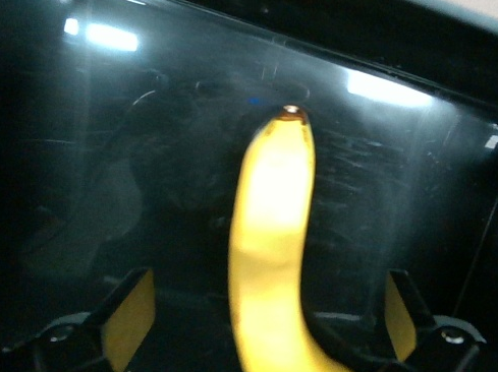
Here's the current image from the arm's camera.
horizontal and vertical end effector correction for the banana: Right 0 centimetres, down 4 centimetres.
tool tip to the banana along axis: 3 centimetres.
